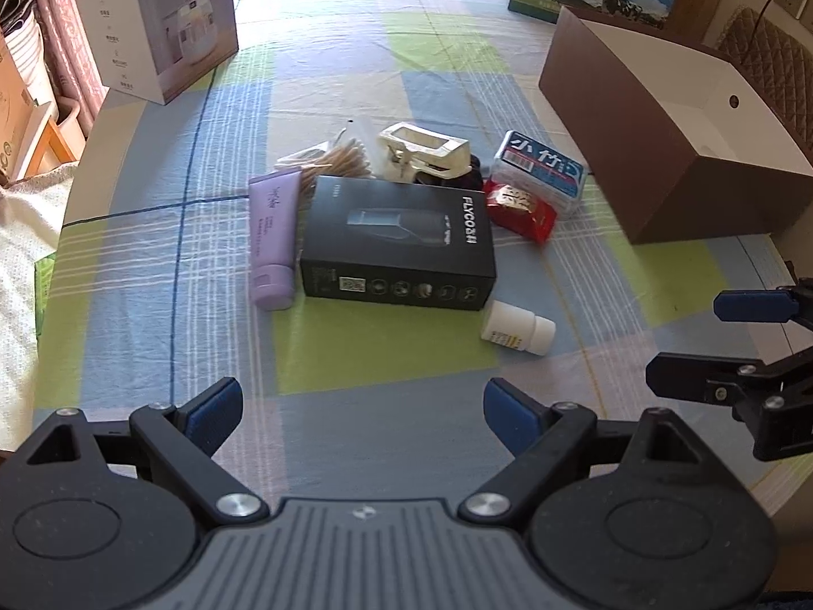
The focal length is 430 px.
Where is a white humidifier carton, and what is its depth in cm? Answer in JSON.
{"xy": [162, 9], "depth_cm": 32.3}
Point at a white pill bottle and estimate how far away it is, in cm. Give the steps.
Position in the image: (517, 328)
Edges: (511, 349), (524, 309)
Span in the image = √((524 - 511)² + (349 - 309)²) = 42 px
Physical span ≈ 2.8 cm
Depth = focal length · physical span / span in the image = 430 · 2.8 / 42 = 28.7 cm
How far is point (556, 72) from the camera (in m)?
0.411
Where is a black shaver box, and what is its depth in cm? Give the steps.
Position in the image: (401, 242)
Edges: (302, 235), (494, 251)
Span in the image = √((494 - 302)² + (251 - 235)²) = 193 px
Physical span ≈ 12.7 cm
Depth = focal length · physical span / span in the image = 430 · 12.7 / 193 = 28.3 cm
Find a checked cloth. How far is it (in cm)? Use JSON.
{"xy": [372, 362], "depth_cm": 27.5}
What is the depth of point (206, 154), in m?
0.370
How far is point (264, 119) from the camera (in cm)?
39.8
